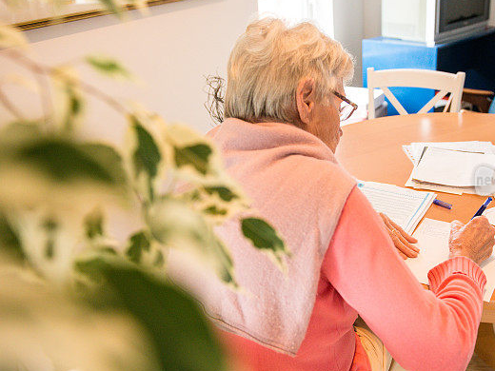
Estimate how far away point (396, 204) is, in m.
1.34
